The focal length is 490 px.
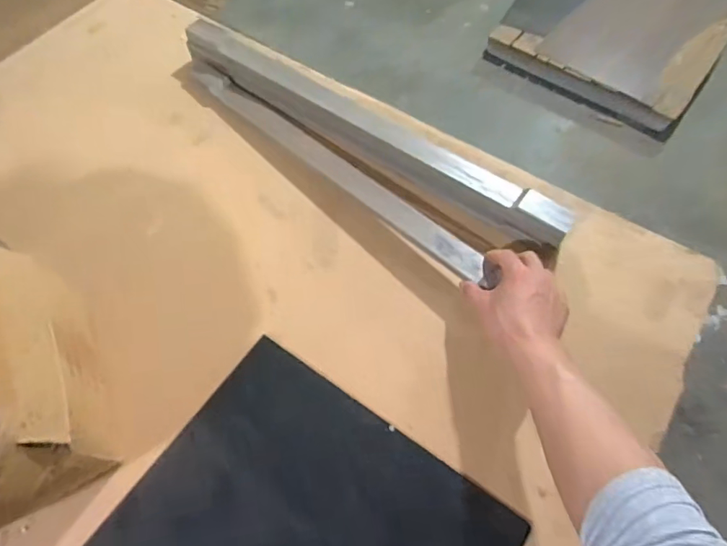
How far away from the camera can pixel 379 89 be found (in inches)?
82.15

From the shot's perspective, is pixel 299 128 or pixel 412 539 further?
pixel 299 128

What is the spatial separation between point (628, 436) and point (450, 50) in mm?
1974

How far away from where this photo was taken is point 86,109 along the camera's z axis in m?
0.828

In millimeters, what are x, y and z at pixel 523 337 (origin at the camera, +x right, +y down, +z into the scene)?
(165, 66, 511)

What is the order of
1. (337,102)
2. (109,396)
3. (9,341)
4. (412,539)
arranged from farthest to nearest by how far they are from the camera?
(337,102)
(109,396)
(412,539)
(9,341)

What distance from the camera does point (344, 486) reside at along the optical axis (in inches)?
21.26

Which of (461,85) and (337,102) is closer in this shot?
(337,102)

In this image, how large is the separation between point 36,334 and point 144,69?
587 mm

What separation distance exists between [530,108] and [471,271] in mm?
1666

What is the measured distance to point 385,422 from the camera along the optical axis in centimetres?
57.5

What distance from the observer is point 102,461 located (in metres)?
0.507

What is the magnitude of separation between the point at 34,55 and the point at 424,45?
1546 millimetres

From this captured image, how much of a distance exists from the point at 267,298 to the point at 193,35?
498 millimetres

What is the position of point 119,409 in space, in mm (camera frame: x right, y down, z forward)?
(-294, 163, 573)

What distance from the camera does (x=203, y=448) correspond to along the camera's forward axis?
55.1cm

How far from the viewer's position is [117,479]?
535 millimetres

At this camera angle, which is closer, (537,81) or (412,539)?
(412,539)

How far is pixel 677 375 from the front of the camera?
0.598m

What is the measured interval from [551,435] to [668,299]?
1.060ft

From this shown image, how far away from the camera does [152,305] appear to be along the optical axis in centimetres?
64.8

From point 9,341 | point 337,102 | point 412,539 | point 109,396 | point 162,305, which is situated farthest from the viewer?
point 337,102

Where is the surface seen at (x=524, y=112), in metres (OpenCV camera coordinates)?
(0.664, -0.664, 2.055)
